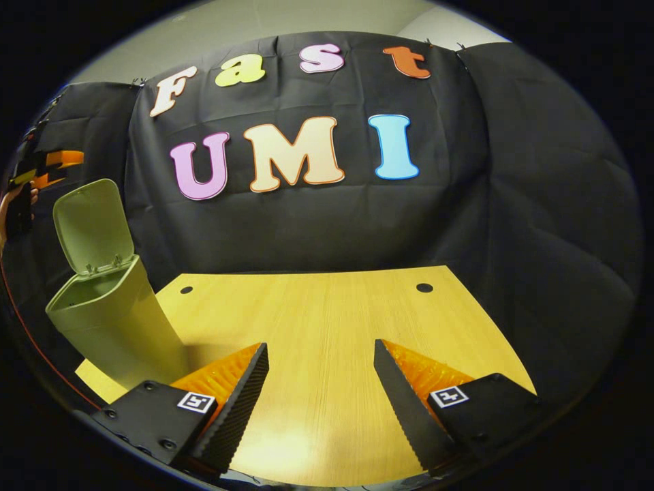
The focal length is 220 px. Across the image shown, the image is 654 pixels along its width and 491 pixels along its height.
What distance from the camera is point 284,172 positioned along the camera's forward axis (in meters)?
0.759

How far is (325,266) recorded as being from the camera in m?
0.841

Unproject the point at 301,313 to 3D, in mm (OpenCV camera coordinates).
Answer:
(-63, 191, 534)

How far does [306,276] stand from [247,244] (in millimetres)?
291

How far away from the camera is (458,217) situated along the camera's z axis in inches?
30.38

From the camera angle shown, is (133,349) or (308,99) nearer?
(133,349)

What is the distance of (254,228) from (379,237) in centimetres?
46.6

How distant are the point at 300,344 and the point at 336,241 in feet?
1.543

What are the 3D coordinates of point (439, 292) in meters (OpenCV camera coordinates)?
(0.333, 0.145, 0.585)

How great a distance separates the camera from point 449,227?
78.3 cm

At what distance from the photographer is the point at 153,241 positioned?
85.8 cm

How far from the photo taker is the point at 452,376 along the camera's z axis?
0.276ft

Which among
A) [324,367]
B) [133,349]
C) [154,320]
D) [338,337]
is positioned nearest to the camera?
[133,349]

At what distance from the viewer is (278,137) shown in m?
0.727

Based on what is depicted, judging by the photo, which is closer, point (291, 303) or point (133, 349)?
point (133, 349)

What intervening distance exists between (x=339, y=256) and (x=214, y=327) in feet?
1.695

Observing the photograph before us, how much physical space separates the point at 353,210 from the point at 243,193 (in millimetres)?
413

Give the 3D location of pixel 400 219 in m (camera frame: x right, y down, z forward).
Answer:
(0.269, -0.113, 0.783)

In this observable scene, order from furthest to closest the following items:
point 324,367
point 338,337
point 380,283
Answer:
point 380,283 > point 338,337 > point 324,367

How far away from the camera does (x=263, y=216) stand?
0.802 metres

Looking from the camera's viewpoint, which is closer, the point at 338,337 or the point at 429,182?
the point at 338,337

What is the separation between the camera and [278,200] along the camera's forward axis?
30.94 inches

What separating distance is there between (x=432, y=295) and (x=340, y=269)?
0.370 m
